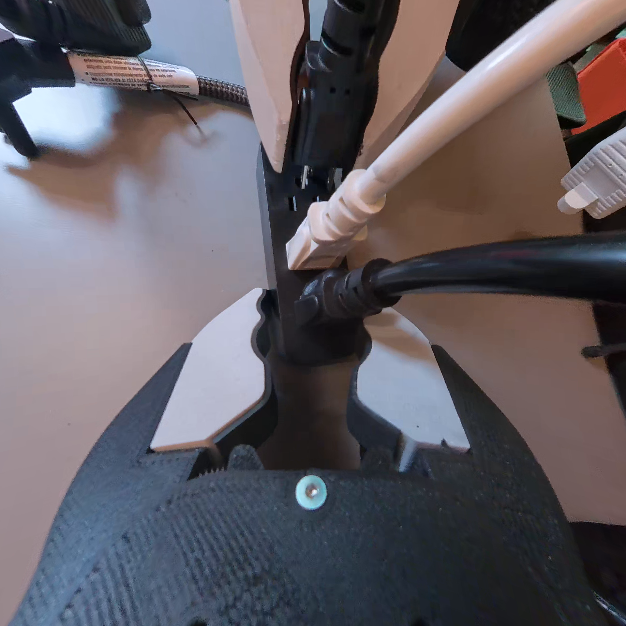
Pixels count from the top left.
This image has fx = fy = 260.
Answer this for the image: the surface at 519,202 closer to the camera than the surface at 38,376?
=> no
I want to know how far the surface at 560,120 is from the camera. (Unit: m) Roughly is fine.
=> around 0.33 m
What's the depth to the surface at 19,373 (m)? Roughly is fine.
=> around 0.11 m
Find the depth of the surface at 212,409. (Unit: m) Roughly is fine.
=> around 0.07 m
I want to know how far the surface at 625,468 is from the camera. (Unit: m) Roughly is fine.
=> around 0.19 m
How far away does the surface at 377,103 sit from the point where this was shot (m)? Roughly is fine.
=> around 0.10 m
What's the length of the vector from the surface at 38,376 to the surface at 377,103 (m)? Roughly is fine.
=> around 0.18 m
